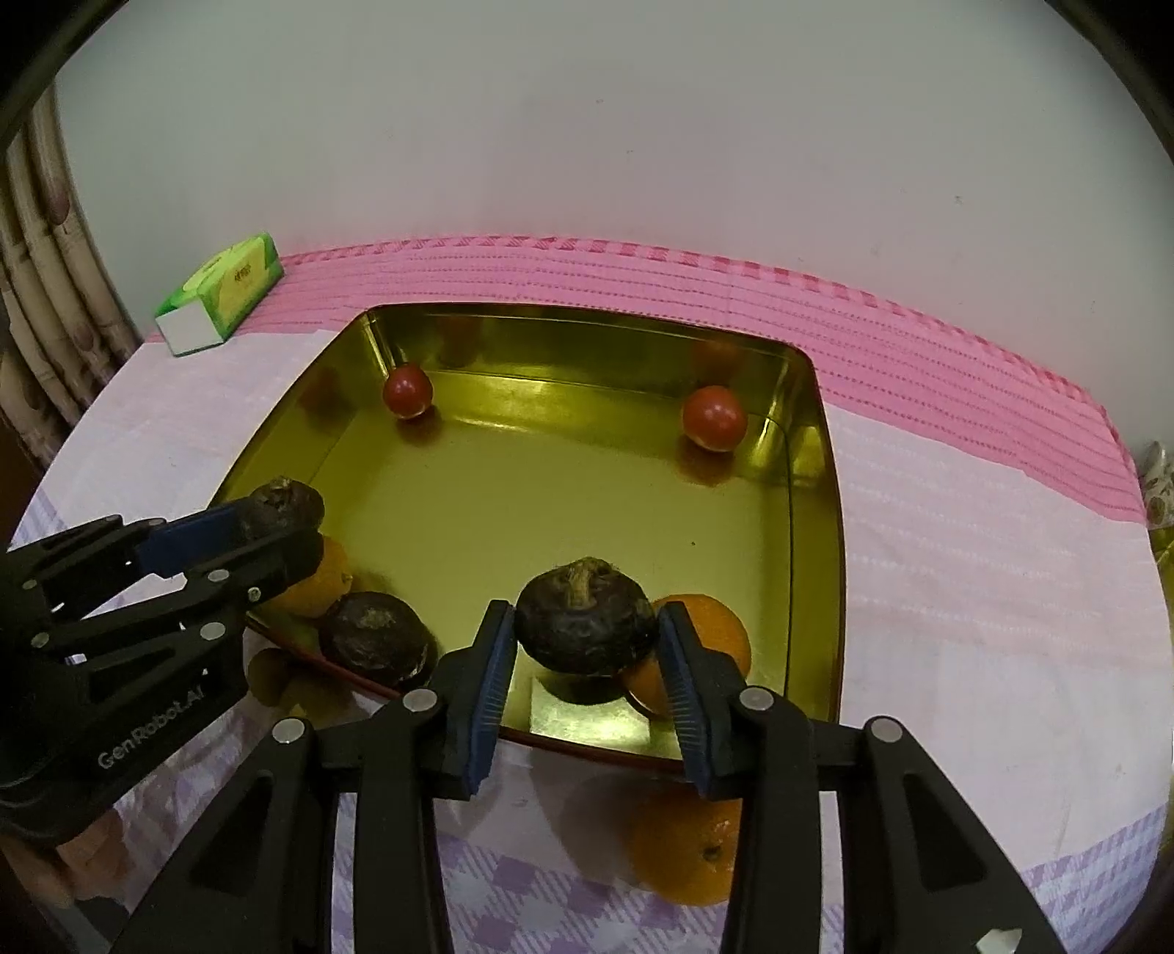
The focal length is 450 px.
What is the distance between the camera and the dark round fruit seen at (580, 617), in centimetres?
Around 10.6 cm.
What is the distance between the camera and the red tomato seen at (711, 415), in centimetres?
Around 19.3 cm.
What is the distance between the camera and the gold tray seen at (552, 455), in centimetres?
Around 21.3 cm.
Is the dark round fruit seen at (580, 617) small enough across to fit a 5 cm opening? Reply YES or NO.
YES.
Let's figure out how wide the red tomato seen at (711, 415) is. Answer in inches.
Around 1.2 in.
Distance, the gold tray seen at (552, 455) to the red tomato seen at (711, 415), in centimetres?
Around 7.6 cm.
